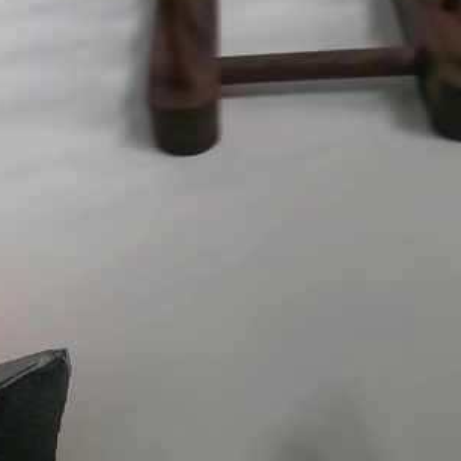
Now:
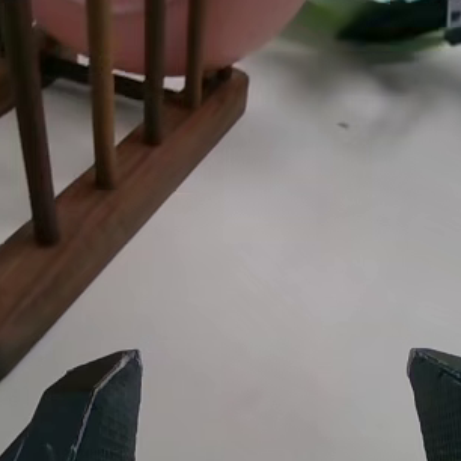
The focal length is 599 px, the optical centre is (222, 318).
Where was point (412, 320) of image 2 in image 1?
out of view
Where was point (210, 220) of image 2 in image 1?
out of view
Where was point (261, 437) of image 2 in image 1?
out of view
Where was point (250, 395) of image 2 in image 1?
out of view
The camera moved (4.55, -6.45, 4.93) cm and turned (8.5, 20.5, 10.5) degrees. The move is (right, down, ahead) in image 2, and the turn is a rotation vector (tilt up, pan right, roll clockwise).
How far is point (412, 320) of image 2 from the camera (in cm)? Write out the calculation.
Match in image 1: out of view, so can't triangulate
Estimated depth ≈ 21.5 cm
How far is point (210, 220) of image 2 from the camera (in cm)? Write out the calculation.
Match in image 1: out of view, so can't triangulate
Estimated depth ≈ 24.8 cm
